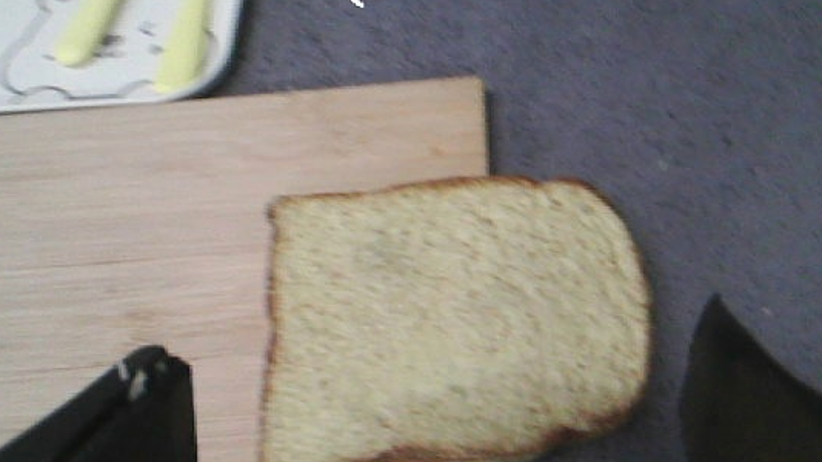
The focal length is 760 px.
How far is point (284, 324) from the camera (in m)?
0.289
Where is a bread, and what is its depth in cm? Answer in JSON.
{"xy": [459, 319], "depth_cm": 28.2}
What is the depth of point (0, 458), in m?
0.083
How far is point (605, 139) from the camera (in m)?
0.355
